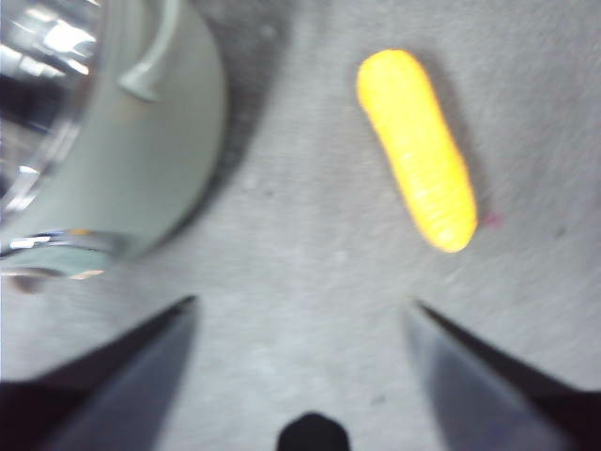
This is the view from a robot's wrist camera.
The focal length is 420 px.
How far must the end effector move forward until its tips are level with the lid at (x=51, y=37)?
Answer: ~24.4cm.
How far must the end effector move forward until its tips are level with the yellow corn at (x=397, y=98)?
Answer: ~17.0cm.
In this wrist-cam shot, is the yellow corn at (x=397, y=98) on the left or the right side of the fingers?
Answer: Right.
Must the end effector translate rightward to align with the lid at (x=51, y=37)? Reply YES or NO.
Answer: NO.
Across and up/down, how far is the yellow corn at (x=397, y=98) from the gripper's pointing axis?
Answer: Right 5.5cm, then up 5.0cm.
